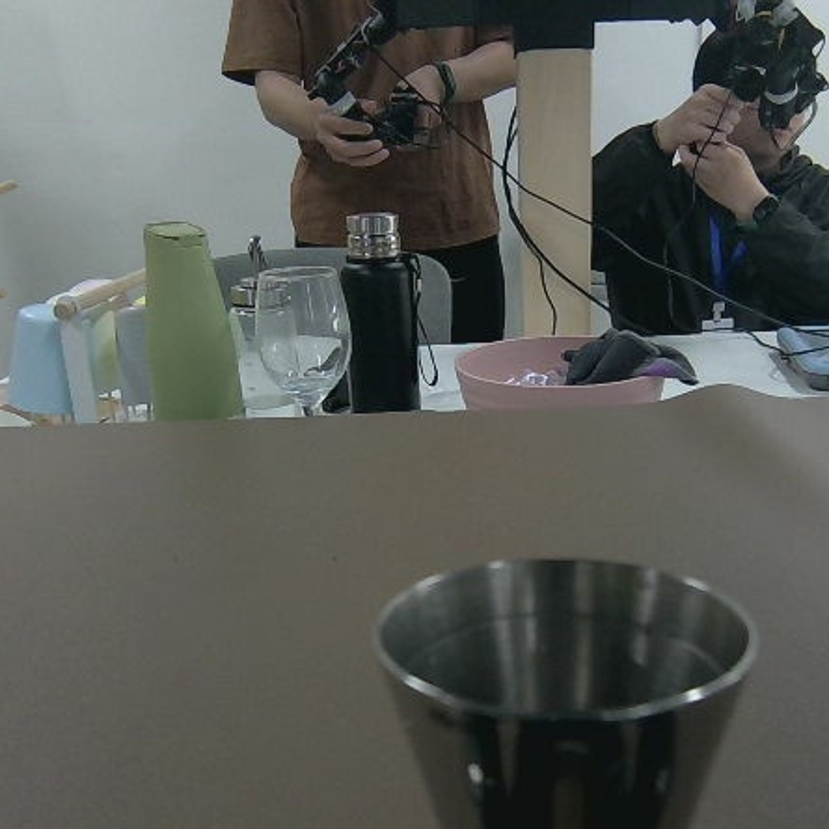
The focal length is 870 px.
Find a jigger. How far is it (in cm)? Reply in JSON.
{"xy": [565, 688], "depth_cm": 19.8}
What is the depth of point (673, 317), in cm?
134.6
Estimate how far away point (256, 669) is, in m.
0.329
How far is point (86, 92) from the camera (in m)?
2.246
